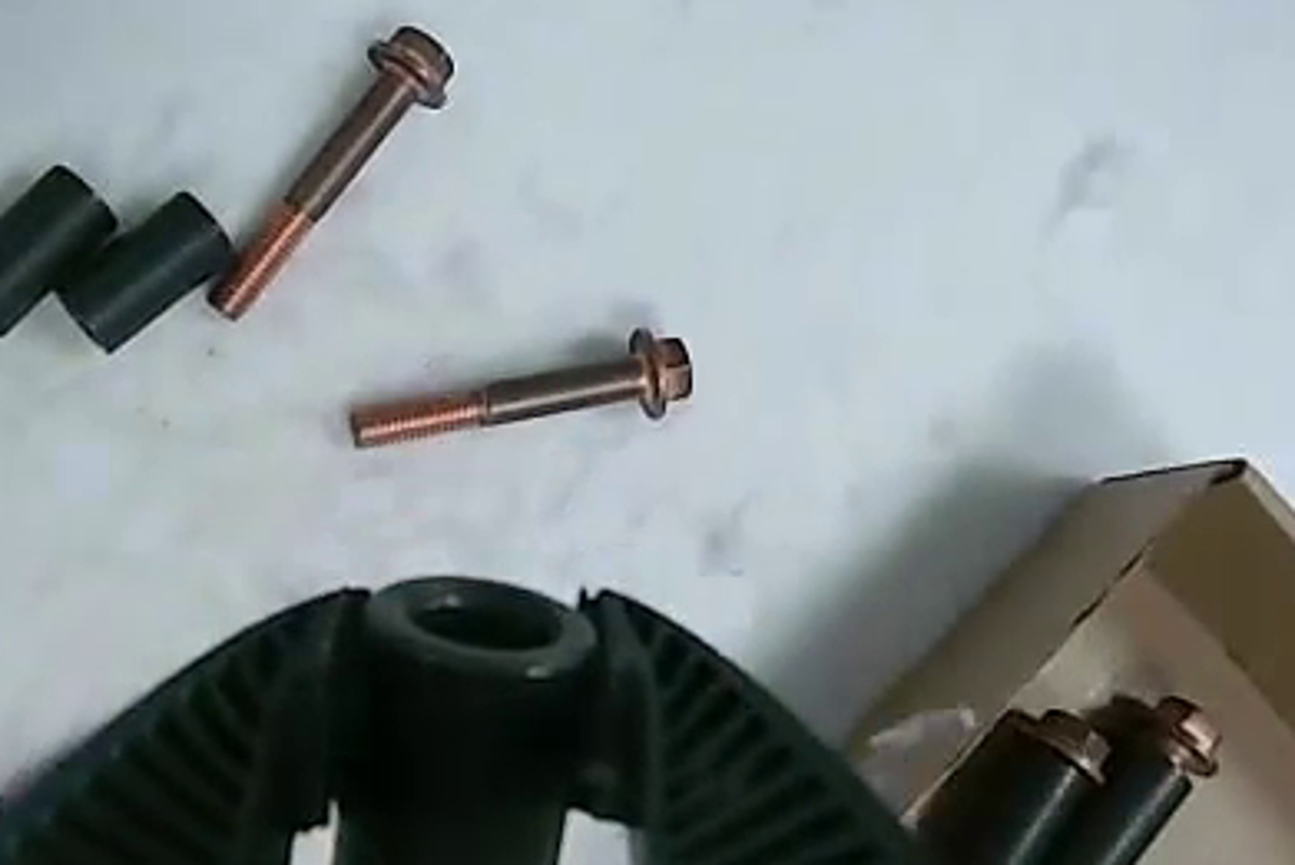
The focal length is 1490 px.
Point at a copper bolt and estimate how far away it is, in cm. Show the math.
Location: (654, 376)
Opposite edges: (412, 440), (689, 362)
Apparent span = sqrt((689 - 412)**2 + (440 - 362)**2) = 288 px
Real span ~ 6.1 cm
Distance from the camera = focal length * real span / apparent span = 1490 * 6.1 / 288 = 31.6 cm
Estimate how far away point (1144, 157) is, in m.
0.37
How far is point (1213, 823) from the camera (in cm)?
34.8
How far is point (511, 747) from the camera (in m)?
0.12
